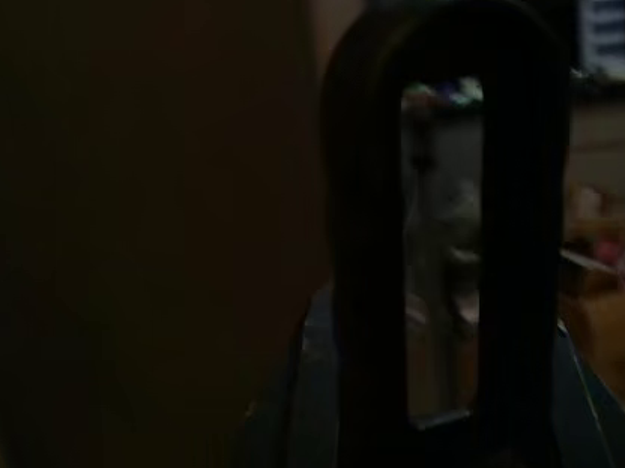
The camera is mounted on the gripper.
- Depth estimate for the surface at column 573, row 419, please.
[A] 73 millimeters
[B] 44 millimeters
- [A]
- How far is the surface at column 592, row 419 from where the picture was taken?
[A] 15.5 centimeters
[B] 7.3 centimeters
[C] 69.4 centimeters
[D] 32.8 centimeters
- [B]
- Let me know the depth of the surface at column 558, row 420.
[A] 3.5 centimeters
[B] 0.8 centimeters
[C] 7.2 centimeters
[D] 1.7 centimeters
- [C]
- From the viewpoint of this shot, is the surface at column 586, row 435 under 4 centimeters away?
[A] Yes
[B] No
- [B]
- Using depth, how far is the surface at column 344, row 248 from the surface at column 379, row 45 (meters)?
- 0.022 meters.
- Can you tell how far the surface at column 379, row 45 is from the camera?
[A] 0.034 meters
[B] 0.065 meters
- [B]
